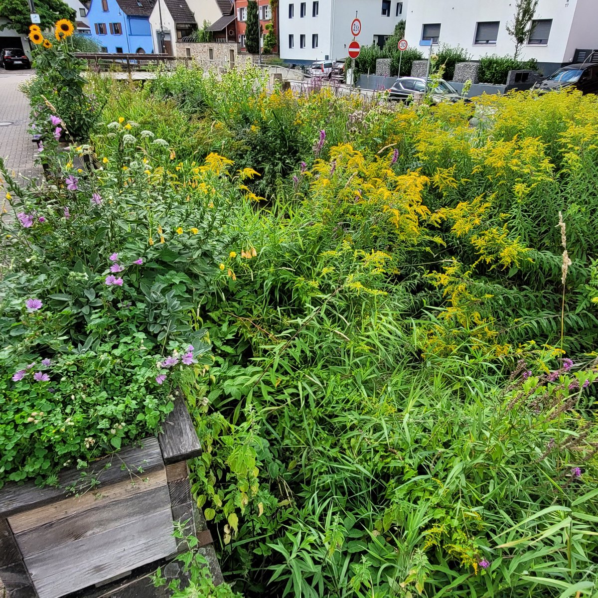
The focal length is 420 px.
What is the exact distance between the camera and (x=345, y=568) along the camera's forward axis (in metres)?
1.72

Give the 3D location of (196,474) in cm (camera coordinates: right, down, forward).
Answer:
(-47, 80, 190)

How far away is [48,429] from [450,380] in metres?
2.31

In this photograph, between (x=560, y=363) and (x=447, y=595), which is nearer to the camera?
(x=447, y=595)

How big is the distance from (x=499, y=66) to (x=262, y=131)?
2261cm

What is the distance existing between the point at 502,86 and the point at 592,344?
66.2 feet

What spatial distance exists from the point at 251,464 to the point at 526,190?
3.42 meters

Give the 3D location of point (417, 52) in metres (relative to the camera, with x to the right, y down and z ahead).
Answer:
(7.99, -16.67, 28.12)

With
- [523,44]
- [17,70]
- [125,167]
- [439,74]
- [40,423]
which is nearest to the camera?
[40,423]

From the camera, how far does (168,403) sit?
5.32 feet

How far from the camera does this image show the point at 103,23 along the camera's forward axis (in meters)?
50.5

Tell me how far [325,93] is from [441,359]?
17.5 ft

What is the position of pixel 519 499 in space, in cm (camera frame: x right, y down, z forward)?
(96, 87, 181)

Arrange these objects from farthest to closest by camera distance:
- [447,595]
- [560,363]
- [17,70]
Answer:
[17,70]
[560,363]
[447,595]

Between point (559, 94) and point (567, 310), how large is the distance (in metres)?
3.65

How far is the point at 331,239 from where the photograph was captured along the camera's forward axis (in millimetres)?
3270

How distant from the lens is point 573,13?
20.0 metres

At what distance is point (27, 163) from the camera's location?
24.5 ft

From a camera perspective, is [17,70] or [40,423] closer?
[40,423]

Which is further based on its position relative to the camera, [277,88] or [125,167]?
[277,88]

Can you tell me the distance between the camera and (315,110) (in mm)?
6066

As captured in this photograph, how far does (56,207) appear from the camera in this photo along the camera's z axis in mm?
2012

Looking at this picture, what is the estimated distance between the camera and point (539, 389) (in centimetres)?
202
